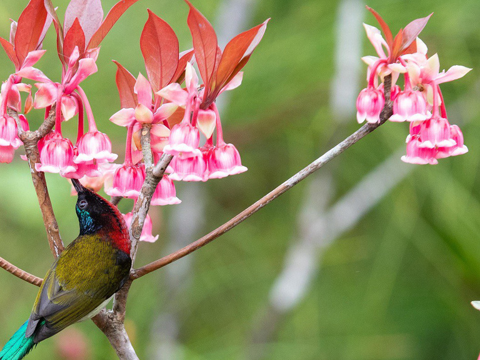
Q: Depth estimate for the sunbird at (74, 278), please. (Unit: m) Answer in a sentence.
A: Seen from the camera, the sunbird at (74, 278) lies at a depth of 0.417 m.
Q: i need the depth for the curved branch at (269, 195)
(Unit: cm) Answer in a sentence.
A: The distance between the lens and the curved branch at (269, 195) is 32.8 cm.
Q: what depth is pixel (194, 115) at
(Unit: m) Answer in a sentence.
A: The depth of pixel (194, 115) is 0.352 m.
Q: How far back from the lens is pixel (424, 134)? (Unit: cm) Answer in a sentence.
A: The depth of pixel (424, 134) is 36.8 cm.
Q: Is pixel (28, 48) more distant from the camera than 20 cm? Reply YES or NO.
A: YES.
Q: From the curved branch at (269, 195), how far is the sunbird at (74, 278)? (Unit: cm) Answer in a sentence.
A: The direct distance between the curved branch at (269, 195) and the sunbird at (74, 278) works out to 11.8 cm.
